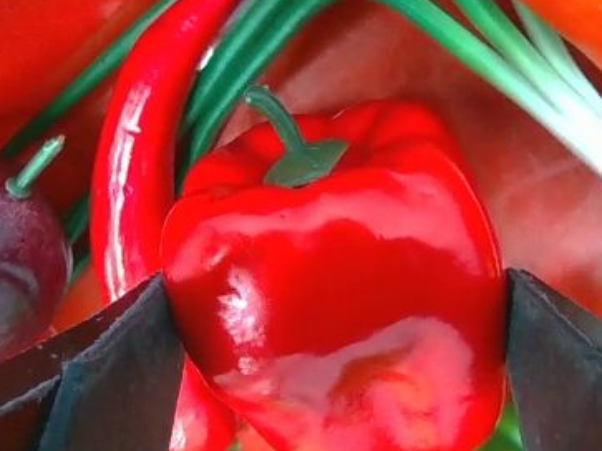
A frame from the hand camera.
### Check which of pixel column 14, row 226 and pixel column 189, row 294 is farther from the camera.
Pixel column 14, row 226.

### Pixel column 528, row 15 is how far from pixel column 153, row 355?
About 0.107 metres.

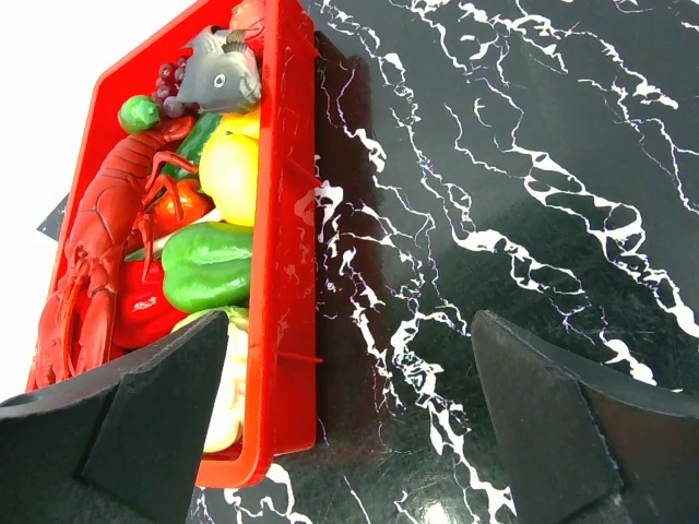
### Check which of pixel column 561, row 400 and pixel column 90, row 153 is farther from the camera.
Pixel column 90, row 153.

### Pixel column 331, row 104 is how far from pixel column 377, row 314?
About 0.207 metres.

